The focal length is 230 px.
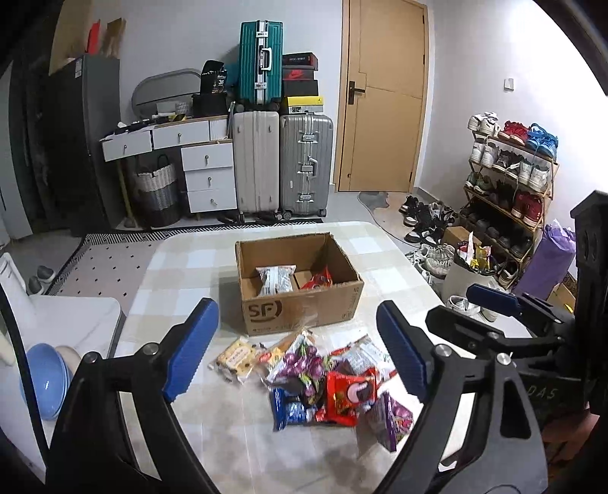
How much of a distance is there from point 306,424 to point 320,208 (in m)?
1.874

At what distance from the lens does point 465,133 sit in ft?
5.987

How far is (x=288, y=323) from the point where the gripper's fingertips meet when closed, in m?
0.322

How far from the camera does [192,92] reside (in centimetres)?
156.7

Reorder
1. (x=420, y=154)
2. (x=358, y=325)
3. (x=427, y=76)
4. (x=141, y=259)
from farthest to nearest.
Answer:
(x=420, y=154)
(x=427, y=76)
(x=141, y=259)
(x=358, y=325)

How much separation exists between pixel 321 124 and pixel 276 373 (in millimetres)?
1746

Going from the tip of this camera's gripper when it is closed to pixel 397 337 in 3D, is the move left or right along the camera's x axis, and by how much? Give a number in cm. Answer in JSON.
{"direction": "right", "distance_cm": 4.4}

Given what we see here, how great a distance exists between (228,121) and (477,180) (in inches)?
82.59

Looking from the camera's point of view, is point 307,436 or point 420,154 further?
point 420,154

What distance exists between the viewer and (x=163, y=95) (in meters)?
1.506

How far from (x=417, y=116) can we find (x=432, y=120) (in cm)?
24.7

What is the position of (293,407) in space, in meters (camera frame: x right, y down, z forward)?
(-0.010, 0.260, 0.291)

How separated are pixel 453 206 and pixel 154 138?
9.664ft

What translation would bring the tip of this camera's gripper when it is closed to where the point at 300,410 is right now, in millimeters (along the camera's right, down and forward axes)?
(1, 228, 157)

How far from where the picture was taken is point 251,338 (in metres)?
0.428

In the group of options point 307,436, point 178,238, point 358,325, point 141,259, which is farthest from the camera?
point 141,259

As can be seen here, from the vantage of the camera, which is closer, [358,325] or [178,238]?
[358,325]

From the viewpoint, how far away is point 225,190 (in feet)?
5.905

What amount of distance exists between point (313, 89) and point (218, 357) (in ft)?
6.286

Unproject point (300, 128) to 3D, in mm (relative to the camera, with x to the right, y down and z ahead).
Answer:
(0, -847, 1662)

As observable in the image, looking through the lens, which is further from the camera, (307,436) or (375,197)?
(375,197)

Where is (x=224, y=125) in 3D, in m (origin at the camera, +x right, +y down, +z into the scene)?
(-0.555, -0.834, 1.520)

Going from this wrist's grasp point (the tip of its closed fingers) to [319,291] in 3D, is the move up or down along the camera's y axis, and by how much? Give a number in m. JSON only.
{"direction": "down", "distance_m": 0.056}

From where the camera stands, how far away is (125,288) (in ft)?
3.965

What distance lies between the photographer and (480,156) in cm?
141.4

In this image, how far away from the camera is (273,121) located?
1.591 metres

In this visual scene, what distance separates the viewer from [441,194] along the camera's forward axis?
2386 mm
